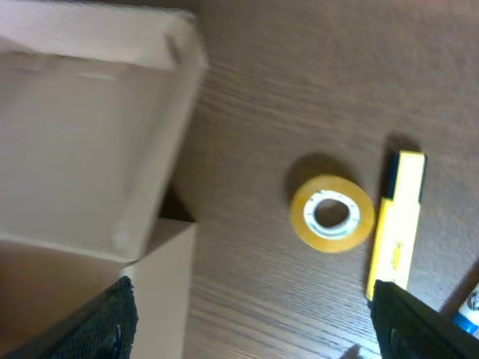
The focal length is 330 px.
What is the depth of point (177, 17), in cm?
18.8
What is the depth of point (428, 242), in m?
0.235
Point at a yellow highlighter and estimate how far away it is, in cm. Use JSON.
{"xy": [397, 222], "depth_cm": 22.2}
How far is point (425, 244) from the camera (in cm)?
23.5
